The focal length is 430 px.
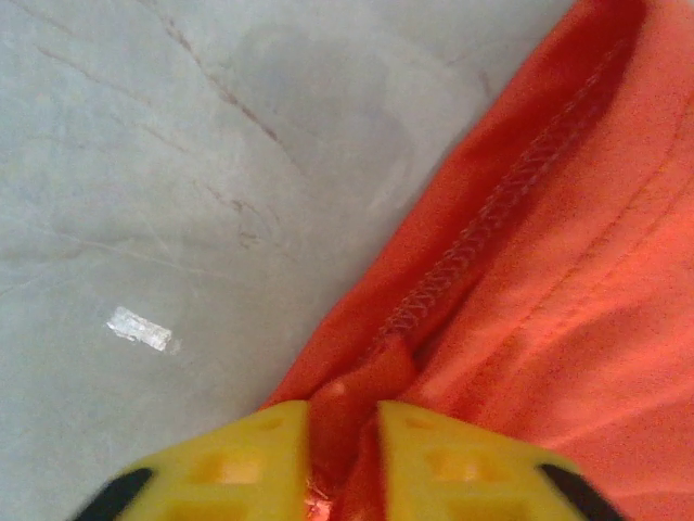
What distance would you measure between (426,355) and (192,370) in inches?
1.98

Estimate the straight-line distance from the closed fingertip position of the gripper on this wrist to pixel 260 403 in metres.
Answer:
0.02

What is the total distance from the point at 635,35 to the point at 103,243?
10.5cm

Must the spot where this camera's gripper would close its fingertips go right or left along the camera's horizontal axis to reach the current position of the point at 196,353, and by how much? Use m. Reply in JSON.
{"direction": "left", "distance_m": 0.032}

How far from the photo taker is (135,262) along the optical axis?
83mm

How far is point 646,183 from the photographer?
0.265ft

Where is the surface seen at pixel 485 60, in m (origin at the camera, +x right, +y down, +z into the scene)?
(0.026, -0.037, 0.077)

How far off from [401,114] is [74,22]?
2.26 inches

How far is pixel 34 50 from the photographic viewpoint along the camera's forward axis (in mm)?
70

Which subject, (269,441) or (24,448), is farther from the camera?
(24,448)

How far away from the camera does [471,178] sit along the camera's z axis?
0.266 ft

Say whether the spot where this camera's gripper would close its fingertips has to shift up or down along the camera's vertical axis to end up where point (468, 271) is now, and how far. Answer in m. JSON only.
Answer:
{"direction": "up", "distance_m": 0.033}

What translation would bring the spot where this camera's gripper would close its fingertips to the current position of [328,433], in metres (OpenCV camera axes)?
(-0.003, 0.001, -0.004)

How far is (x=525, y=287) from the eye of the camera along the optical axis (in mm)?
84

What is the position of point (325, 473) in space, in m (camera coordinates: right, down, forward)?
(-0.003, 0.045, 0.089)

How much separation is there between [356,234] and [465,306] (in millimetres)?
26

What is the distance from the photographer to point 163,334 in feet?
0.29

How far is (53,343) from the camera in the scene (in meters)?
0.09

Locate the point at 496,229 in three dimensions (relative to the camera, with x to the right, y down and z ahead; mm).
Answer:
(30, -6, 83)

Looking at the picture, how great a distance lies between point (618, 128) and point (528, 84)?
0.74 inches

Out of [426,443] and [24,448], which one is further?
[24,448]

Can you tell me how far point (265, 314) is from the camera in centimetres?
8.9

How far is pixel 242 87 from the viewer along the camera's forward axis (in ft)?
0.25
